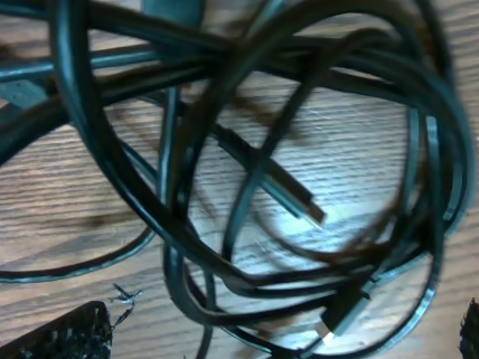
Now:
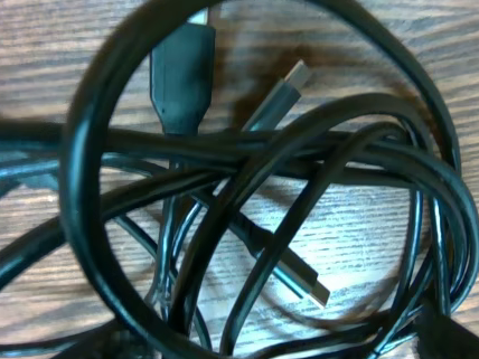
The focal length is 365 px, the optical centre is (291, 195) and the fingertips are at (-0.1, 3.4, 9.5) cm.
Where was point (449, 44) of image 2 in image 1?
out of view
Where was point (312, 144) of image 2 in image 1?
[300, 45]
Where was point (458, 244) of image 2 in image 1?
[452, 165]
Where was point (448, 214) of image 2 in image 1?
[443, 132]
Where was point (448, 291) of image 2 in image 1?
[442, 216]
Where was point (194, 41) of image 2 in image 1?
out of view
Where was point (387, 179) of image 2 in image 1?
[379, 90]
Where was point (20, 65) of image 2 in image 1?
out of view
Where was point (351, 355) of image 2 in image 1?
[349, 285]
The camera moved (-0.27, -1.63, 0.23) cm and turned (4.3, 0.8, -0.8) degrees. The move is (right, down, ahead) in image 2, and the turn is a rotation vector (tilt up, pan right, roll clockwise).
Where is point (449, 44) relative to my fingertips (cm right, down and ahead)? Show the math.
Same point in image 1: out of view, so can't triangulate
Depth ≈ 11.1 cm
Right of the camera = (x - centre x) * depth / focal length = (449 - 291) * 11.1 / 365 = 4.8 cm
Down from the camera = (y - centre y) * depth / focal length = (44 - 195) * 11.1 / 365 = -4.6 cm
From the fingertips = (right, down, depth) - fingertips = (4.8, -4.6, 11.1) - (-0.1, 3.4, 9.5) = (4.9, -8.0, 1.6) cm
Between the fingers? no
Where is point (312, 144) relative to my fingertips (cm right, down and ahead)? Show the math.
Same point in image 1: (300, 45)
Lens distortion: small
Without the rotation = (300, 45) rotated by (-4.3, -0.8, 0.8) degrees = (297, 76)
Parallax in y = 76 - 144 = -68 px
Pixels from centre = 76 - 195 = -119 px
Depth = (focal length * move down - pixels from centre * move ahead) / parallax = (365 * (-1.63) - (-119) * 0.23) / (-68) = (-594.95 - (-27.37)) / (-68) = -567.58 / (-68) = 8.3 cm
Right of the camera = (x - centre x) * depth / focal length = (312 - 291) * 8.3 / 365 = 0.5 cm
Down from the camera = (y - centre y) * depth / focal length = (144 - 195) * 8.3 / 365 = -1.2 cm
From the fingertips = (right, down, depth) - fingertips = (0.5, -1.2, 8.3) - (-0.1, 3.4, 9.5) = (0.6, -4.6, -1.2) cm
Between the fingers? no
